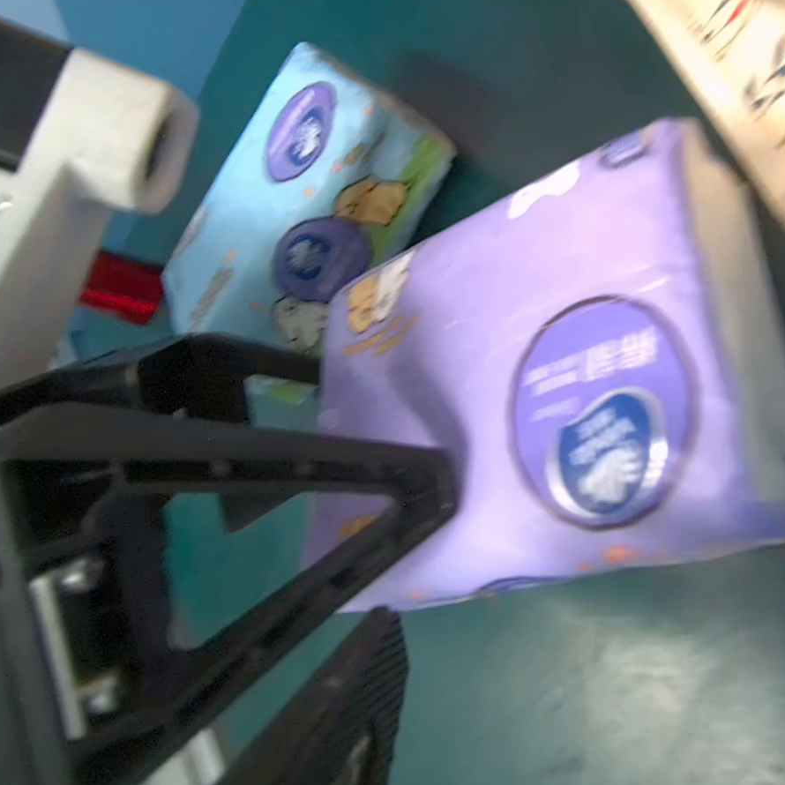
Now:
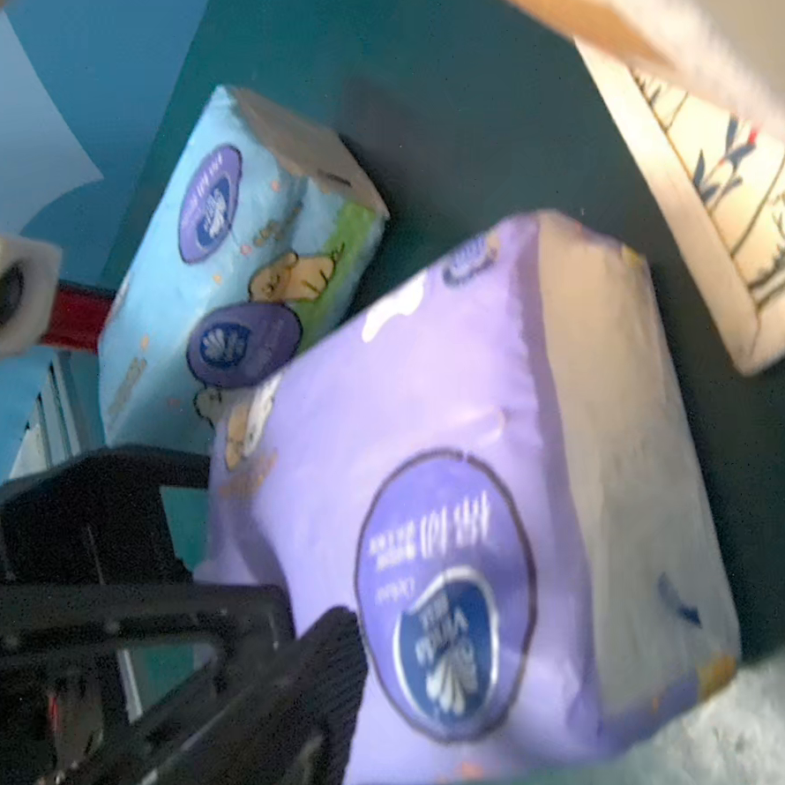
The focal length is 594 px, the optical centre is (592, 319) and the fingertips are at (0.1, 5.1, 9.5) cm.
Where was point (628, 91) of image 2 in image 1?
[683, 36]
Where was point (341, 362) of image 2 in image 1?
[487, 235]
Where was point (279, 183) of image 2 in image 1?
[371, 110]
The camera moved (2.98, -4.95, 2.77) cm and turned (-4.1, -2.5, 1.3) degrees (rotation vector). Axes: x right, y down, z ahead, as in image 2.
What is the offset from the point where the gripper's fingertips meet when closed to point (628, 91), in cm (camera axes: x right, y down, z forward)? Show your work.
Match in image 1: (683, 36)
Lens distortion: small
Corrected for the turn = (683, 36) rotated by (4.1, 2.5, -1.3) degrees = (706, -23)
Disparity in y = -23 - 91 = -114 px
Pixels from centre = -23 - 319 = -342 px
Depth = (focal length × move down - pixels from centre × move ahead) / disparity = (594 × (-4.95) - (-342) × 2.77) / (-114) = (-2940.3 - (-947.34)) / (-114) = -1992.96 / (-114) = 17.5 cm
Right of the camera ≈ 1.1 cm
Down from the camera ≈ -6.3 cm
Offset = (right, down, depth) - fingertips = (1.1, -6.3, 17.5) - (0.1, 5.1, 9.5) = (1.0, -11.4, 8.0) cm
Would the fingertips close on that exact spot? no
